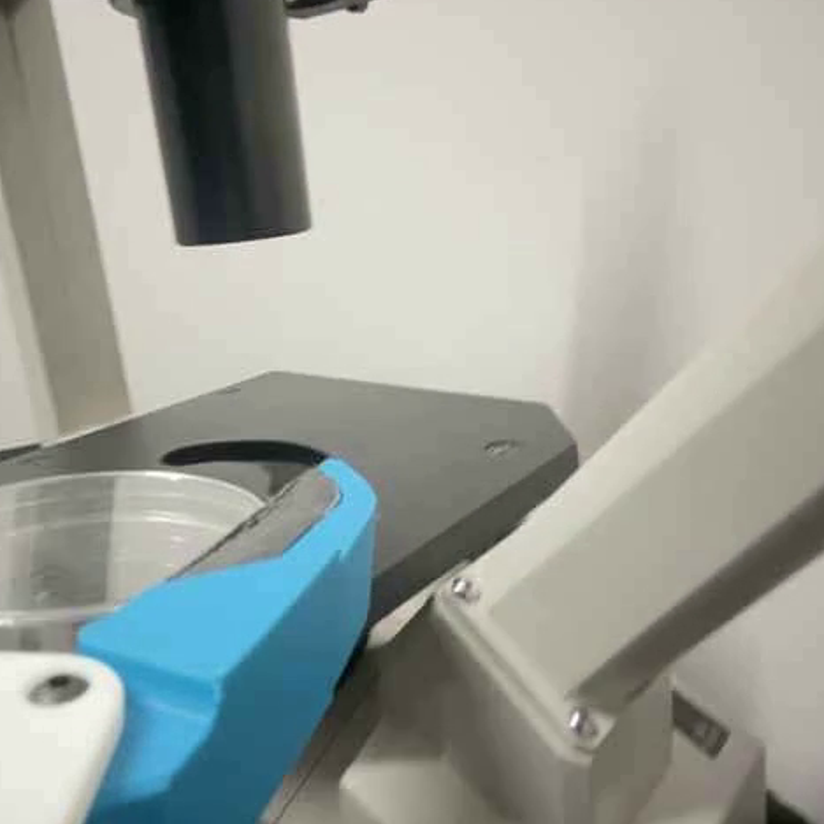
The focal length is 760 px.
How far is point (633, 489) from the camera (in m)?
0.162
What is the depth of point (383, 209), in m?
0.463
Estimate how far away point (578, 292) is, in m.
0.390
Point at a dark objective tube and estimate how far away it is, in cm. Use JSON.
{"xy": [216, 41], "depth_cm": 21.7}
